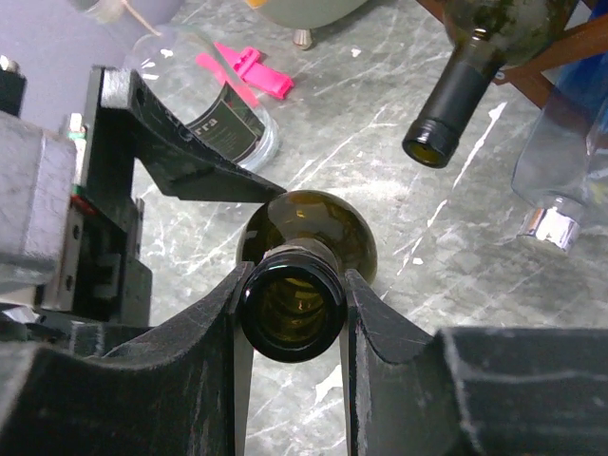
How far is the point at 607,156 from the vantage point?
249mm

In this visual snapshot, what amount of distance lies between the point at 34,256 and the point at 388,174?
0.343 m

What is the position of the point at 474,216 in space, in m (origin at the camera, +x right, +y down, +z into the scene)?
(0.152, -0.011, 0.361)

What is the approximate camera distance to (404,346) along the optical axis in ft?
0.249

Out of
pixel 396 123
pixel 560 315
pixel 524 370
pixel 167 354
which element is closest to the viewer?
pixel 524 370

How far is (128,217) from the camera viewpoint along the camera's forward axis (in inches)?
8.01

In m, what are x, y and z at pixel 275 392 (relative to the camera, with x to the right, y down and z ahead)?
(-0.026, 0.149, 0.374)

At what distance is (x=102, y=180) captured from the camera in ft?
0.569

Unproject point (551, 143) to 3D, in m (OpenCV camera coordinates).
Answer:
(0.167, -0.057, 0.272)

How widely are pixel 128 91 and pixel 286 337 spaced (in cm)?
12.4

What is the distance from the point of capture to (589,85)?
0.265 metres

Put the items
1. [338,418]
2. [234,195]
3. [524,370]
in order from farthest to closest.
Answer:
1. [338,418]
2. [234,195]
3. [524,370]

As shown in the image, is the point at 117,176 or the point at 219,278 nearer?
the point at 117,176

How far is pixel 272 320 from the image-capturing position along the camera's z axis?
0.120m

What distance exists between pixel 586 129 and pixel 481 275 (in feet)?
0.457

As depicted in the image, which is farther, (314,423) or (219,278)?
(219,278)

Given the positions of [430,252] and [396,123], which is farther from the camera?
[396,123]

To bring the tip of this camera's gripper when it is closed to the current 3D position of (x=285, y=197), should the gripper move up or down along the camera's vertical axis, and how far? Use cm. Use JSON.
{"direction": "up", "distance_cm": 3.4}

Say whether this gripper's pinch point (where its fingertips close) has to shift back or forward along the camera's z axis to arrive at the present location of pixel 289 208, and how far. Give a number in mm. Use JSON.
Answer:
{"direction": "forward", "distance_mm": 53}

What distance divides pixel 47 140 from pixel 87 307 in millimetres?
100

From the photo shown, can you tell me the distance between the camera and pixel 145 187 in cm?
52.6

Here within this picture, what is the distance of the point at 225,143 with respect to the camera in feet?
1.336

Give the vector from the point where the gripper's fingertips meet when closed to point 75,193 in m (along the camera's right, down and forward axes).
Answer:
(-0.087, -0.031, 0.010)

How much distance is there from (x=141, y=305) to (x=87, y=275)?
4.1cm

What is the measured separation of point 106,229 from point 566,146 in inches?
10.84

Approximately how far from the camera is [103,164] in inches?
6.87

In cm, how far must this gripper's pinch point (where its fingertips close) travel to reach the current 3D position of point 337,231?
5.1
